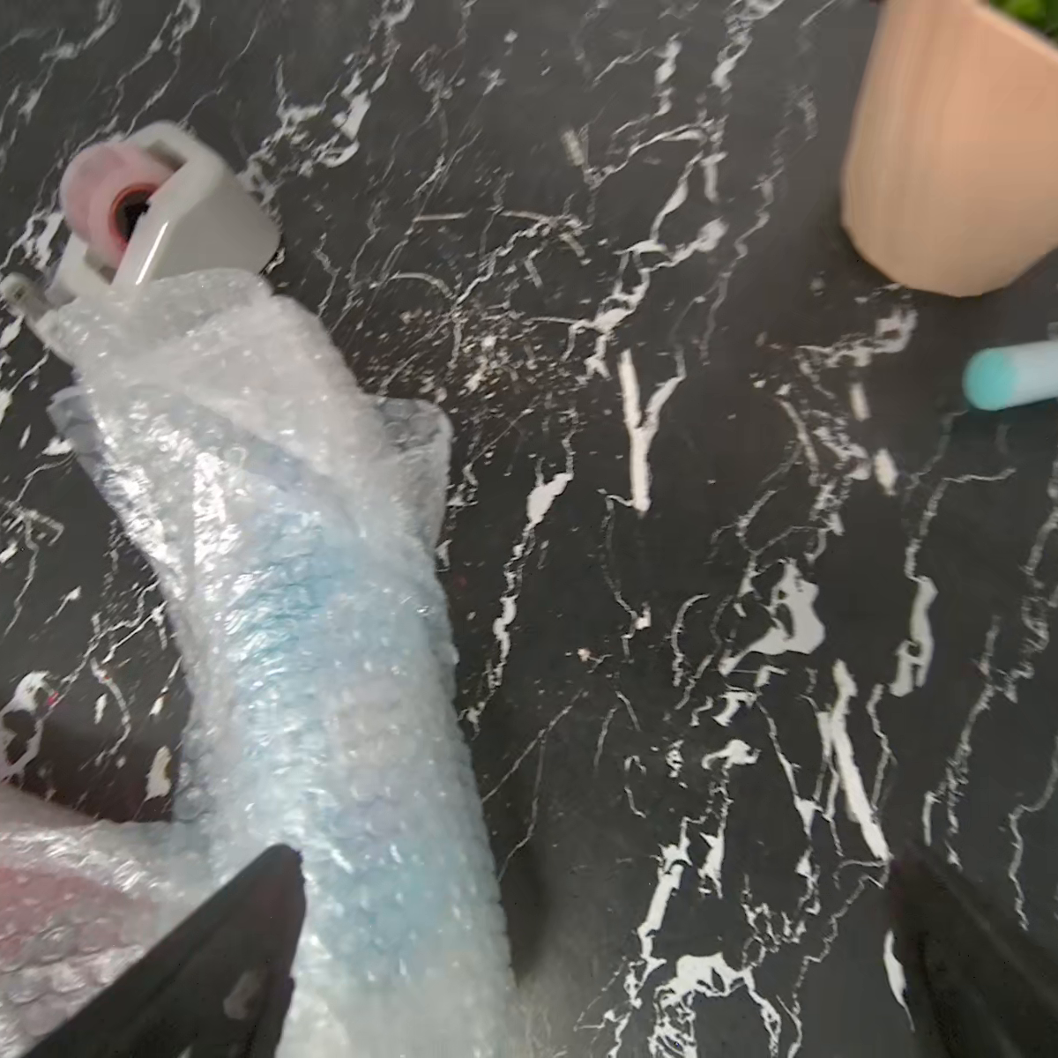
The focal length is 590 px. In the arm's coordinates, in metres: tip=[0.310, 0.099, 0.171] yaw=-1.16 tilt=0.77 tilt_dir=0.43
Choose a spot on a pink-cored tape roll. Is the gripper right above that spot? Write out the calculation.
Pink-cored tape roll: pixel (108, 182)
Going straight down, the gripper lands at: (610, 790)
Gap right in the picture ≈ -0.225 m
Gap up in the picture ≈ 0.239 m
Picture right, in the arm's axes = (cos(yaw), sin(yaw)) = (cos(-1.16), sin(-1.16)) = (0.399, -0.917)
Picture up, in the arm's axes = (-sin(yaw), cos(yaw)) = (0.917, 0.399)
Move = gap right × picture right + gap up × picture up = -0.225 × (0.399, -0.917) + 0.239 × (0.917, 0.399) = (0.129, 0.302) m
Target = tip + move = (0.310, 0.099) + (0.129, 0.302) = (0.439, 0.401) m
Distance to move = √(0.129² + 0.302²) = 0.328 m
Lined up (within 0.02 m)? 0.328 ≥ 0.02, so no
